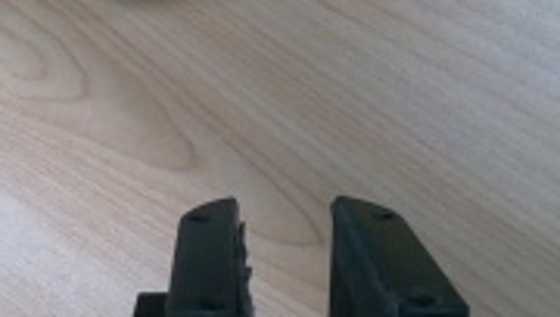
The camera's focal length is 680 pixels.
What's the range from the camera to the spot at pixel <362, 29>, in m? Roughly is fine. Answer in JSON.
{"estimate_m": 0.19}
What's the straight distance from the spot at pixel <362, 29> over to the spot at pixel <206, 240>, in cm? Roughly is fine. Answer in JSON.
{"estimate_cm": 11}
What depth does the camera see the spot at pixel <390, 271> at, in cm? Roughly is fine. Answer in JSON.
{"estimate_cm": 8}
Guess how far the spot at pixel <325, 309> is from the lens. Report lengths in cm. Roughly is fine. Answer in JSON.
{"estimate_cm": 18}
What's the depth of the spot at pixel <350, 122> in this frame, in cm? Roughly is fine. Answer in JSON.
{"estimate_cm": 18}
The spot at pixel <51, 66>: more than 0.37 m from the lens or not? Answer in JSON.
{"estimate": false}
